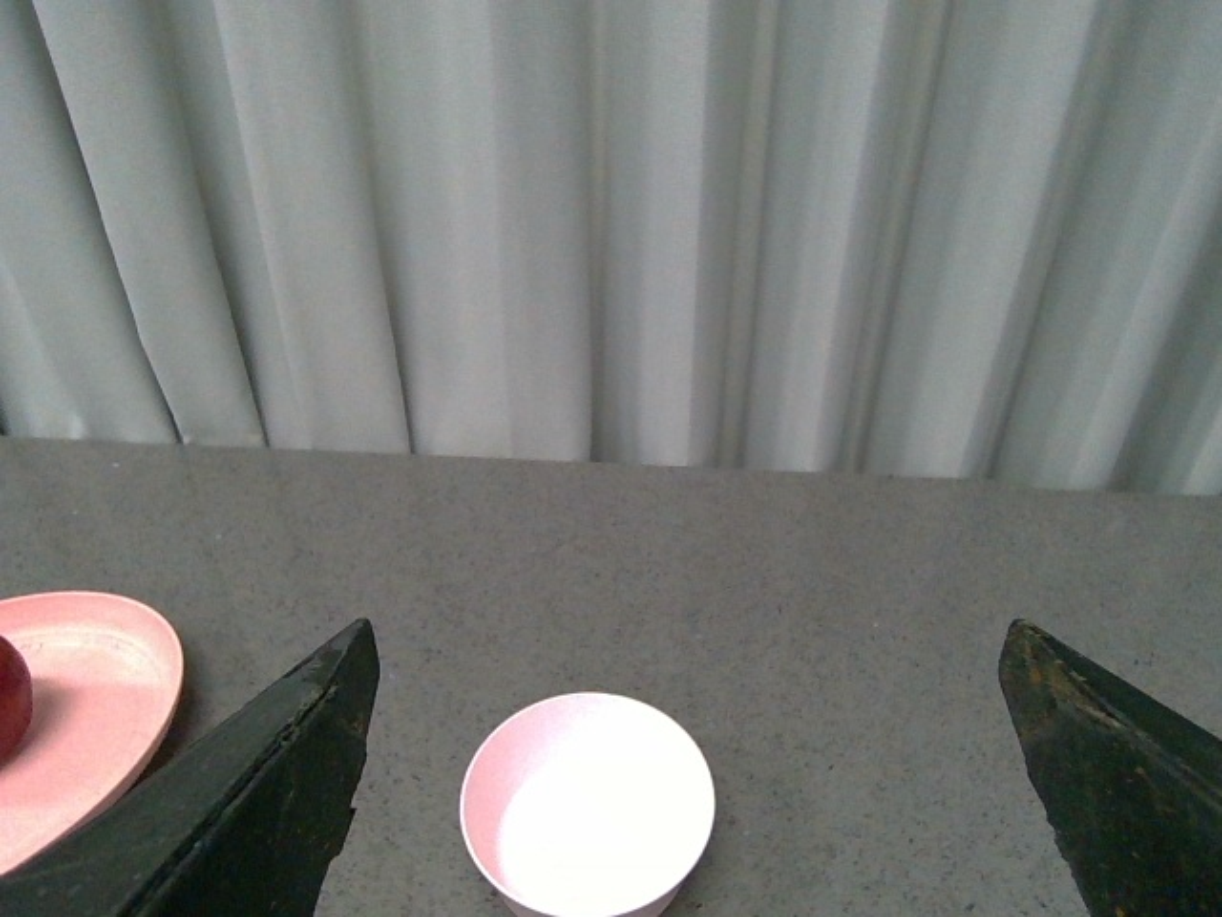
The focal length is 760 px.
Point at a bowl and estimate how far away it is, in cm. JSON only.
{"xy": [587, 805], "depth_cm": 40.7}
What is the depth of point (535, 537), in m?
0.62
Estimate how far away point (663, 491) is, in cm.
68.7
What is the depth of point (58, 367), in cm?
70.1
